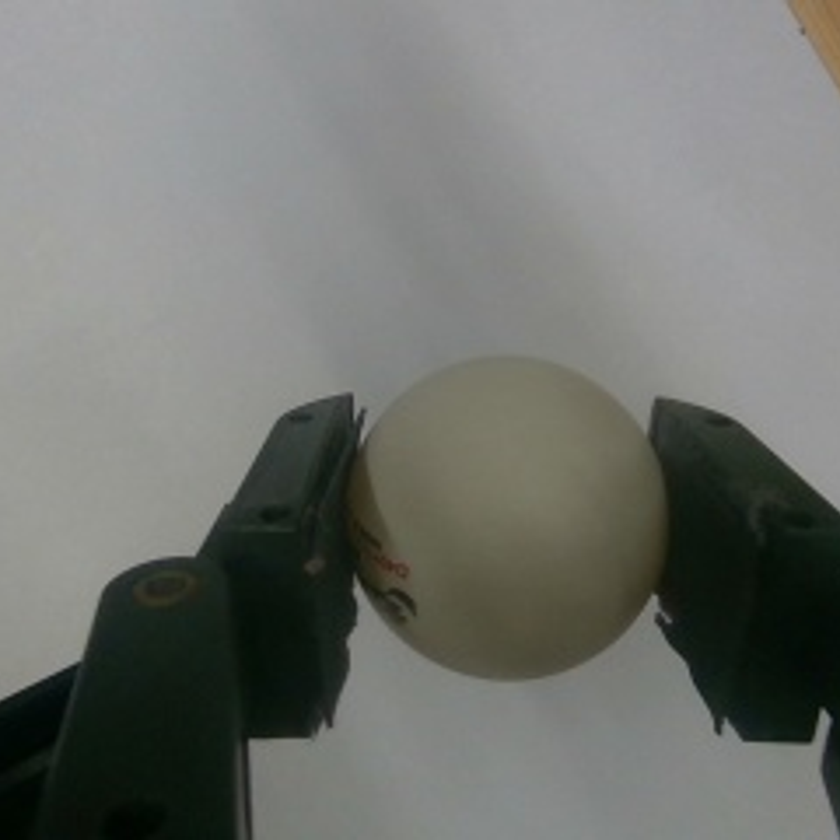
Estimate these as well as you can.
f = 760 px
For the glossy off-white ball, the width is 1.4 inches.
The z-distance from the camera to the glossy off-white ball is 3.2 inches.
